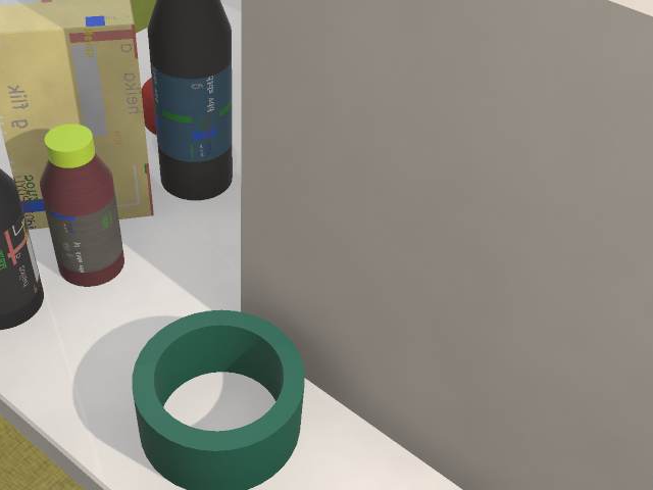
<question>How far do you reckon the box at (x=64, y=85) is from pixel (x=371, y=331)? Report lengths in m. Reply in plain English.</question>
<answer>In the real scene, the box at (x=64, y=85) and pixel (x=371, y=331) are separated by 0.266 m, point to point.</answer>
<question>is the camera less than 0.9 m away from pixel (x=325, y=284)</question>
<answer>yes</answer>
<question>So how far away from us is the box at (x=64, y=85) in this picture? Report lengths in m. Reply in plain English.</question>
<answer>The box at (x=64, y=85) sits 0.529 m from the camera.</answer>
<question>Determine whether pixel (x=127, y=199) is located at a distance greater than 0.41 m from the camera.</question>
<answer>yes</answer>
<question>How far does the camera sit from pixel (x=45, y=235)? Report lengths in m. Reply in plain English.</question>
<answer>From the look of it, pixel (x=45, y=235) is 0.604 m from the camera.</answer>
